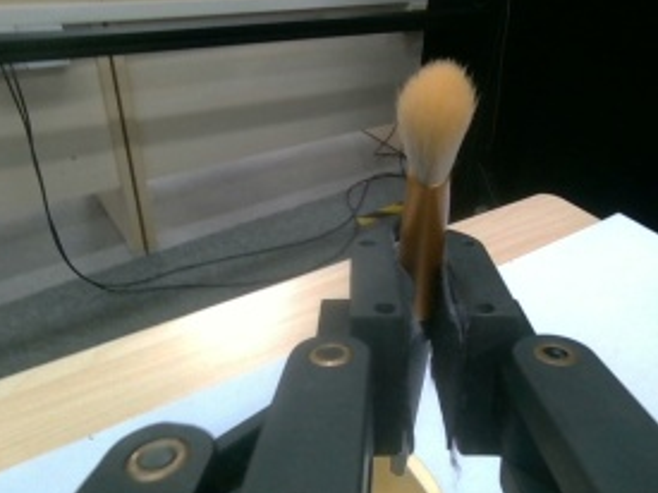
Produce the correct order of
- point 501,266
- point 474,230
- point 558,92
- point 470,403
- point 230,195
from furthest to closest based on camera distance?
point 230,195, point 558,92, point 474,230, point 501,266, point 470,403

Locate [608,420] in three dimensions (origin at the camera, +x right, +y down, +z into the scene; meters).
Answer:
(0.031, 0.020, 0.056)

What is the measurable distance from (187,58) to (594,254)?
1160 millimetres

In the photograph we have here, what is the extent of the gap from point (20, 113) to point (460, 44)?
3.467 ft

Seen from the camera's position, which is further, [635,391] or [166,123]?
[166,123]

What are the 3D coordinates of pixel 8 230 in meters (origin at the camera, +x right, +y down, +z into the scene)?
(-0.948, -0.047, 1.598)

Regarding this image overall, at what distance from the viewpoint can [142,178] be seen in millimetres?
1459

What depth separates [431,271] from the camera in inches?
3.64

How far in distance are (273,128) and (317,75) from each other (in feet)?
0.70

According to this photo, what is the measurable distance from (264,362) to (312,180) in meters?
1.63

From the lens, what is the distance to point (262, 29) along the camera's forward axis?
3.306ft

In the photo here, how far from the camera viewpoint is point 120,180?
55.65 inches

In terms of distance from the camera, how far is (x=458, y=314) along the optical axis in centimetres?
7.9

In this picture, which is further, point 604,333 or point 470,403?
point 604,333

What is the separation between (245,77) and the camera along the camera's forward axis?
148.3 cm

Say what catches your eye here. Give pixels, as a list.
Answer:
- brush (429, 178)

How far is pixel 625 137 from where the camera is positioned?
1137mm

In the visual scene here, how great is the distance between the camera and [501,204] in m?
1.59
